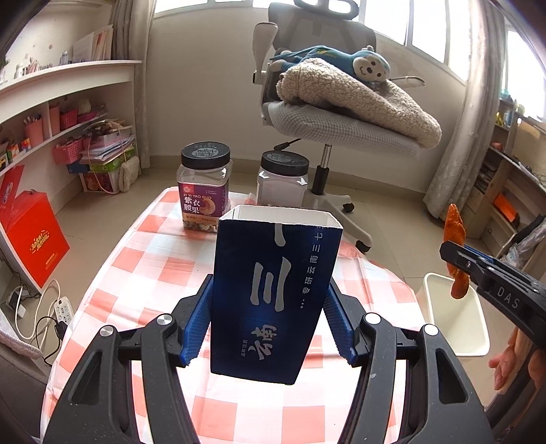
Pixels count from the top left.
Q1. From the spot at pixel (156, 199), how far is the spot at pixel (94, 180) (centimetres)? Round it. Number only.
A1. 88

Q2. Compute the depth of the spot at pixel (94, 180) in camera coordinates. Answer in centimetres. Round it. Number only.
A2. 92

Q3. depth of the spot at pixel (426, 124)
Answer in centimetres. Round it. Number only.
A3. 44

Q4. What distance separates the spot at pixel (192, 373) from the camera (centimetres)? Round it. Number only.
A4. 21

